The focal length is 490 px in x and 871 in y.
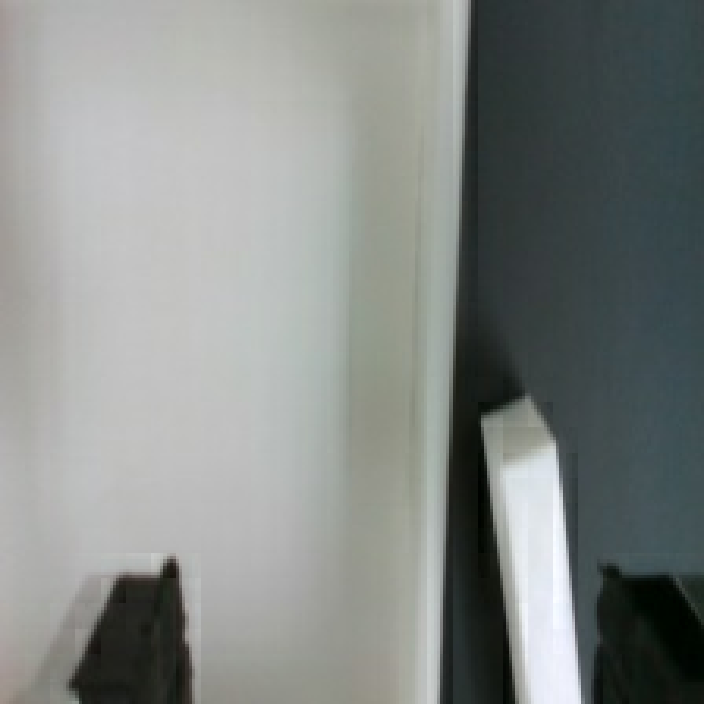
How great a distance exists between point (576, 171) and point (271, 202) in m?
0.12

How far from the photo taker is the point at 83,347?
0.21 metres

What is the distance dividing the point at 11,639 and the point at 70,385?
79 mm

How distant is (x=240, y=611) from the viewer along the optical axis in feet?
0.75

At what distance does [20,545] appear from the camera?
222 mm

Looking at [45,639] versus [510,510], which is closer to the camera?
[510,510]

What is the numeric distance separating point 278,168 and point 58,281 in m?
0.10

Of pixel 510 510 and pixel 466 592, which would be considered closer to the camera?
pixel 510 510

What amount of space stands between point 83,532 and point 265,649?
86 millimetres

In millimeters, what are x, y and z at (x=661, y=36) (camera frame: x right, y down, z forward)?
(120, -69, 196)

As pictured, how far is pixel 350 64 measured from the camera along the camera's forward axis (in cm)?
19.4

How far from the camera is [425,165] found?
0.655 feet

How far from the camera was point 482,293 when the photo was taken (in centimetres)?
20.8

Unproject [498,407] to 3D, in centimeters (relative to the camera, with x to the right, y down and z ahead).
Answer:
(6.1, 1.5, 21.5)

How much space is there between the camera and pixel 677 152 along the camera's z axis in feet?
0.66

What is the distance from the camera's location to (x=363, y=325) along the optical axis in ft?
0.69

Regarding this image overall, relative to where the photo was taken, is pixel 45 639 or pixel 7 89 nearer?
pixel 7 89

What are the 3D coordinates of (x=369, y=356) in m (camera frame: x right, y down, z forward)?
(0.005, 0.002, 0.212)

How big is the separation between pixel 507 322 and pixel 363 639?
0.346 feet

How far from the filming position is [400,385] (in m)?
0.21

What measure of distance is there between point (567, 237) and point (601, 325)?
2.7 cm
